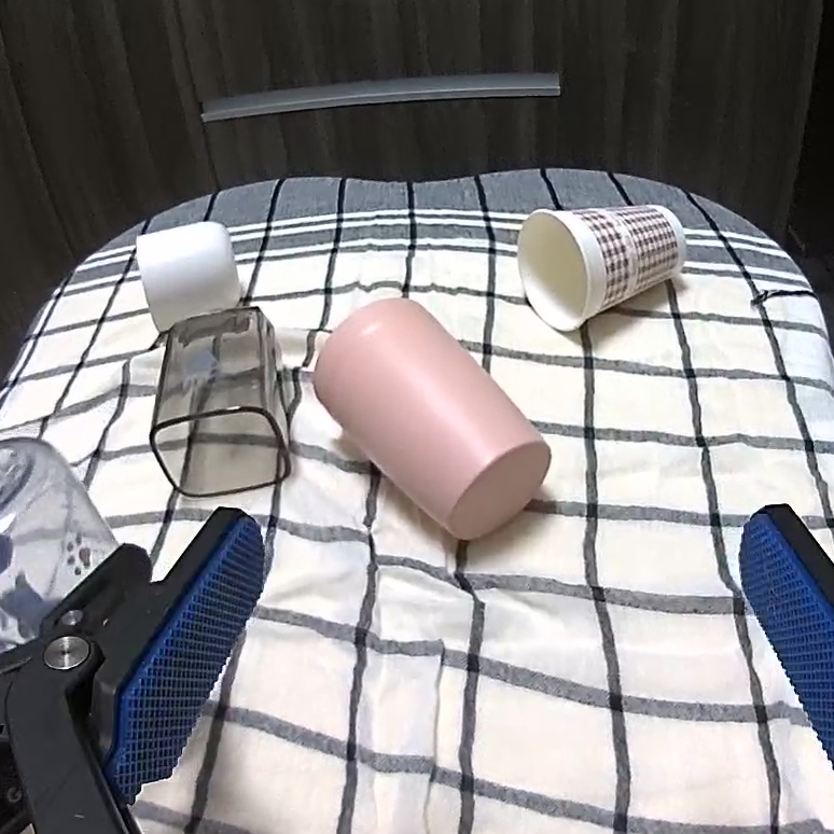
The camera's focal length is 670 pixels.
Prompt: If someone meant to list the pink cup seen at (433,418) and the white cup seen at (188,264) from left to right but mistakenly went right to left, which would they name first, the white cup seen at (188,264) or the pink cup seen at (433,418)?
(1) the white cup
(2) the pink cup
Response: (2)

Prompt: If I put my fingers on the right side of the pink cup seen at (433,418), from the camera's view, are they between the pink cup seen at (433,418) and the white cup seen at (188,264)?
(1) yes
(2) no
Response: (2)

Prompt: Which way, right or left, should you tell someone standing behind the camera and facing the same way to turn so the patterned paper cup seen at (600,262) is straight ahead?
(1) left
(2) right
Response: (2)

